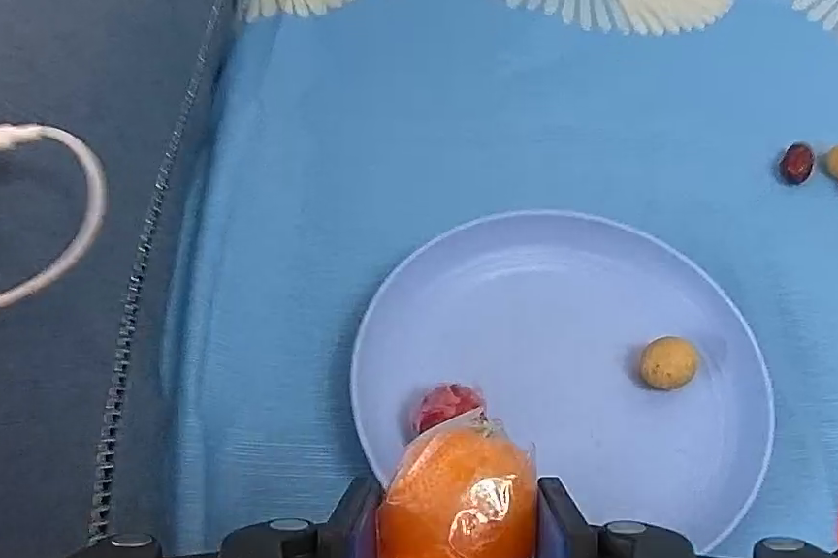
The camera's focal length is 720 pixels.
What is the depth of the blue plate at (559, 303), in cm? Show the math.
Actual size ≈ 20.3 cm
Edges: (361, 321), (774, 412)
Size in the image = √((774 - 361)² + (412 - 321)²) = 423 px
Depth = focal length × actual size / size in the image = 720 × 20.3 / 423 = 34.6 cm
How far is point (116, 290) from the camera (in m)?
0.295
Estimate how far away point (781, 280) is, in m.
0.401
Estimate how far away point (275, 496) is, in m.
0.303
